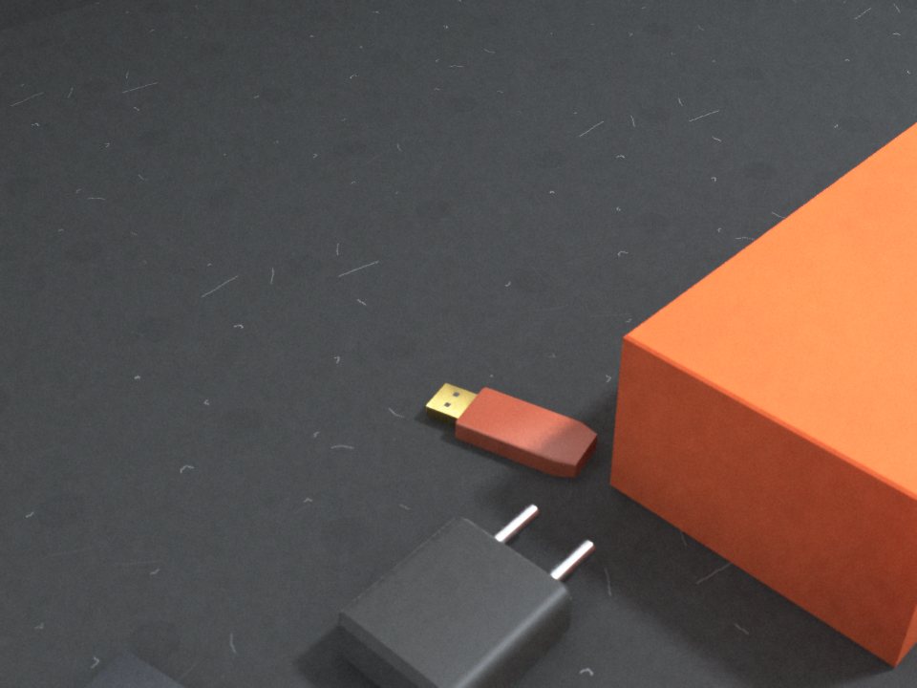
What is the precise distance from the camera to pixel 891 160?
1.242 feet

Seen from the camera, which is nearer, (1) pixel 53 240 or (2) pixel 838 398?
(2) pixel 838 398

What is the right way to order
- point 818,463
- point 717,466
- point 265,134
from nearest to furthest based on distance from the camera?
point 818,463 < point 717,466 < point 265,134

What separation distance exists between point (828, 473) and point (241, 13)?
16.29 inches

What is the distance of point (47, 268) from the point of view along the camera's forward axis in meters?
0.438

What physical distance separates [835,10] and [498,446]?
1.127 feet

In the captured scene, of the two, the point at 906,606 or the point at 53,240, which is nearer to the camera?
the point at 906,606

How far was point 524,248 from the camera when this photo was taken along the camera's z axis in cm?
44.2

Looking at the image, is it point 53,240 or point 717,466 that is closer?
point 717,466

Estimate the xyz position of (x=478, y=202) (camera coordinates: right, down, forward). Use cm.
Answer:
(0.7, -5.4, 46.6)

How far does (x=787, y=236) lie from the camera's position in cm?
34.8

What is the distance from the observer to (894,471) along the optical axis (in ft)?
0.907

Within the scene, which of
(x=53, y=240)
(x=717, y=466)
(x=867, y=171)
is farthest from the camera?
(x=53, y=240)

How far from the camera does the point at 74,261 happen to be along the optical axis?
44.1 centimetres

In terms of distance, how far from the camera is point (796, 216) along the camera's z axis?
1.167 feet

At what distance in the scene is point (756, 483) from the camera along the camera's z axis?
30.6cm

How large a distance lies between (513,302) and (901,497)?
17.2 centimetres

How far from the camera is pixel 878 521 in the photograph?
0.282 m

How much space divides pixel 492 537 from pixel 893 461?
100 mm

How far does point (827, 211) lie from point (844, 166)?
5.31 inches

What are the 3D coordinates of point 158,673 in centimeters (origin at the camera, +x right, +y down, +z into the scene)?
(-7.3, 8.0, 29.9)

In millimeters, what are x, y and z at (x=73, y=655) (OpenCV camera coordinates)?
(-97, 78, 309)

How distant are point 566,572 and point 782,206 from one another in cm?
20.5
